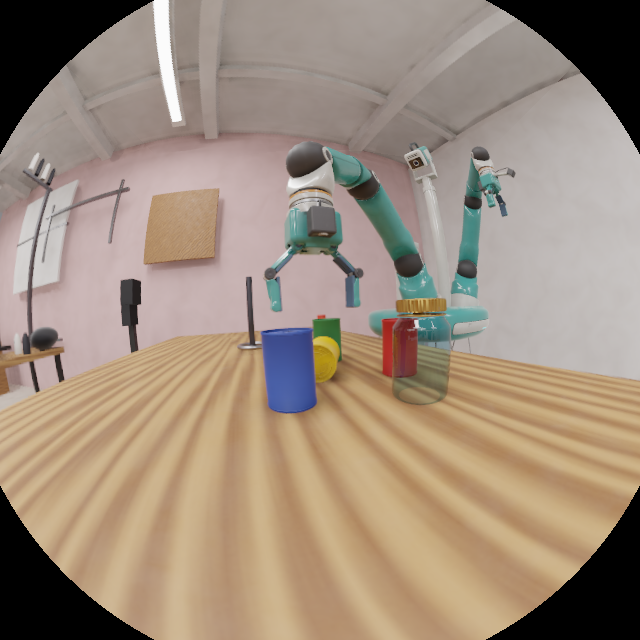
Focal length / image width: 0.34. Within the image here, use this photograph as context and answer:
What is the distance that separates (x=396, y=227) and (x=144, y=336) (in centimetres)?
279.2

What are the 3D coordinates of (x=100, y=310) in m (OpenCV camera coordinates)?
(-2.815, -0.122, 1.762)

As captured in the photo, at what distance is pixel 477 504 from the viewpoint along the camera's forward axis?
0.244 ft

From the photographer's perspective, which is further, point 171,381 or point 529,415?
point 171,381

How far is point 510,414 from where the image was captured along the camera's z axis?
0.160 m

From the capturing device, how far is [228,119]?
1902 millimetres

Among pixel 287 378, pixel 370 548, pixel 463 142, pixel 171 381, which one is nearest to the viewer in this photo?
pixel 370 548

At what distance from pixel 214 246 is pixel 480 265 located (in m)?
3.355

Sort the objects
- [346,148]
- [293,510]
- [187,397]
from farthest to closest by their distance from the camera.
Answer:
[346,148] → [187,397] → [293,510]

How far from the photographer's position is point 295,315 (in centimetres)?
264.3

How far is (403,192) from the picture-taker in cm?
318.9

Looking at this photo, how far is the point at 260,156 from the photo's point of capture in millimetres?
2378

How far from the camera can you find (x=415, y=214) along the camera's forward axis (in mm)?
3277

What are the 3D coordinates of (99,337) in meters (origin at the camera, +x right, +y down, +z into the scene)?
(-2.851, 0.226, 1.761)

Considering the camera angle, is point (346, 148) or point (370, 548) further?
point (346, 148)

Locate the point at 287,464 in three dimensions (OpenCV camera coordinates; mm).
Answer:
(-27, 119, 150)

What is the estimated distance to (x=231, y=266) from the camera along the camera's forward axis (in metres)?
2.364

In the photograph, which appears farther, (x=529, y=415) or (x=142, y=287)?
(x=142, y=287)

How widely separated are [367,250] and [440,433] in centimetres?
304.9

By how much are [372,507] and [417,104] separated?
364.1cm

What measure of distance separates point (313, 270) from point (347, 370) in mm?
2395

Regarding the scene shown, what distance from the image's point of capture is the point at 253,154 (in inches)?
92.22

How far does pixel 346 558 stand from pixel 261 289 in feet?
8.464
